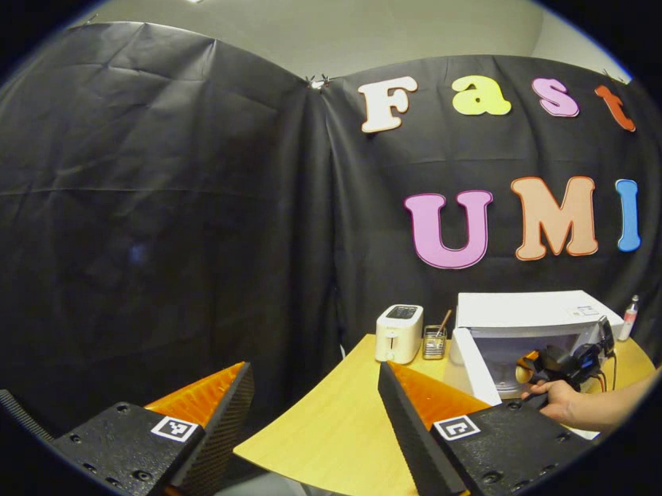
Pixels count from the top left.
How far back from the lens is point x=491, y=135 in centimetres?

69.2 cm

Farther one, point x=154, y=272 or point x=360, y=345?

point x=360, y=345

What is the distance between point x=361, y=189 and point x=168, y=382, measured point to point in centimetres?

97.5 cm

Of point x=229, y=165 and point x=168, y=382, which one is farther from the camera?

point x=229, y=165

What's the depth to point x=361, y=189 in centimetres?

99.7 cm

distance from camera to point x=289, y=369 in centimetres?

76.9 cm

